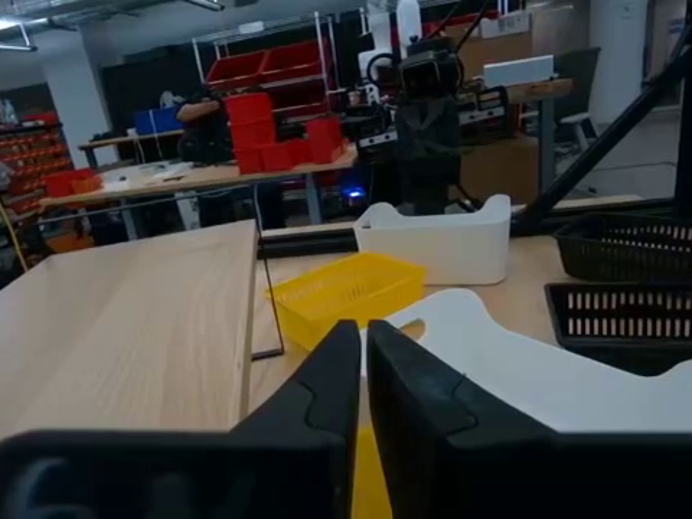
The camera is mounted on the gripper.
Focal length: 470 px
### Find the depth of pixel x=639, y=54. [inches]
~156.4 inches

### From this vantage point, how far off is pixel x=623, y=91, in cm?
~407.9 centimetres

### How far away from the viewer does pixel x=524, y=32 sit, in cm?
~267.0 centimetres

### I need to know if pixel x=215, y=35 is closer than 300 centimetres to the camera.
nope

